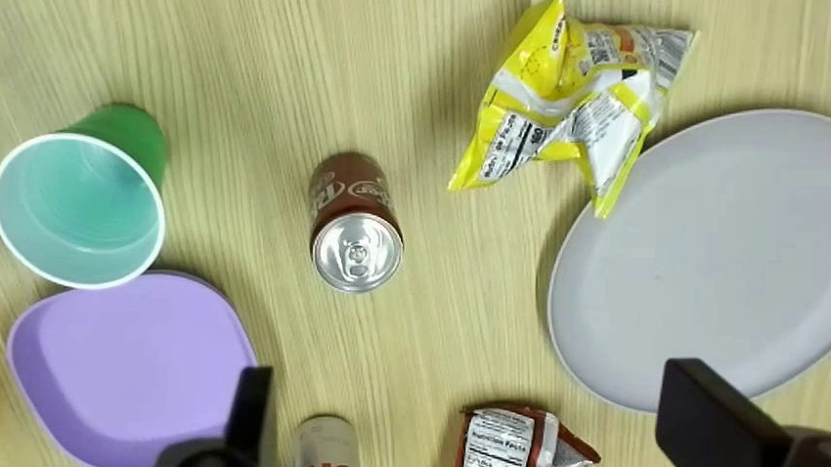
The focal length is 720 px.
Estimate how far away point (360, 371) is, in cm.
59.1
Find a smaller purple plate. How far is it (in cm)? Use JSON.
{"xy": [129, 354], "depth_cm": 57.5}
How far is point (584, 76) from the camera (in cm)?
41.7
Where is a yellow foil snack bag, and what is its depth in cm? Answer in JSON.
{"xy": [573, 102], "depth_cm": 42.1}
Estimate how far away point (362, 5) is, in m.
0.445
